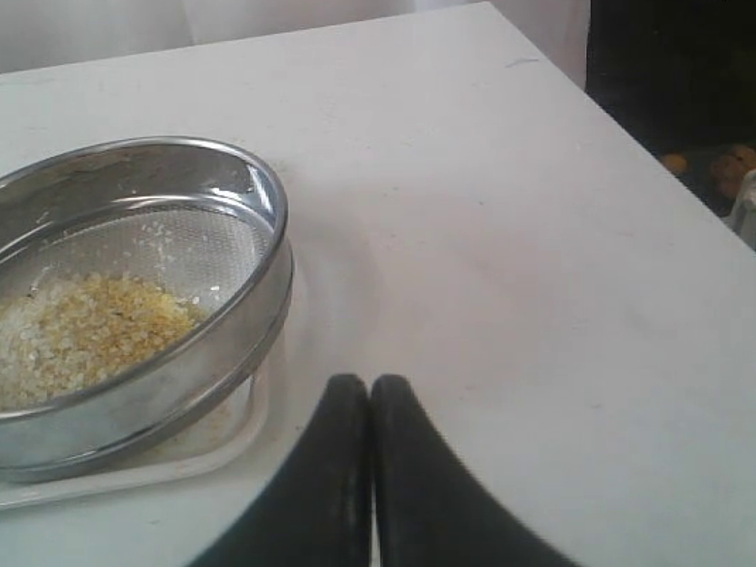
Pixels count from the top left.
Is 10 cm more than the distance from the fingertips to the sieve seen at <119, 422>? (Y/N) N
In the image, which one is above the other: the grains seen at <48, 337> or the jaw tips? the grains seen at <48, 337>
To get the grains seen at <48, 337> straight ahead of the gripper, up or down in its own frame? down
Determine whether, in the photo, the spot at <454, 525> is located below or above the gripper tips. below
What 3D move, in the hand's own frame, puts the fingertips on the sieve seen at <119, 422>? 9.5 cm to the left, then 9.1 cm down, then 13.8 cm forward
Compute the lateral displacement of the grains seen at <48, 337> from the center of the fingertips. 15.5 cm to the left
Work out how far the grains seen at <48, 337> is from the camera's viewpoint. 35.6 cm
